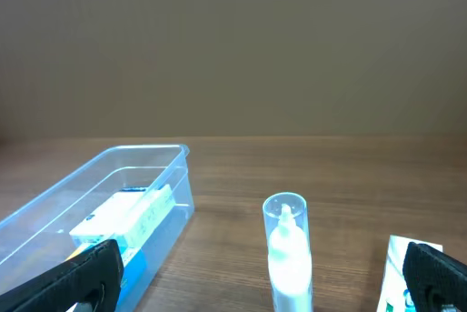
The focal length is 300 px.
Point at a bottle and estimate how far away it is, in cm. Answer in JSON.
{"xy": [284, 206], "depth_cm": 19.5}
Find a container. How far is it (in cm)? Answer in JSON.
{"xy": [28, 244], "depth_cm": 30.4}
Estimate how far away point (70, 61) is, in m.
0.67
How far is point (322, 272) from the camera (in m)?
0.31
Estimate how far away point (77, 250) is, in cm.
33.4
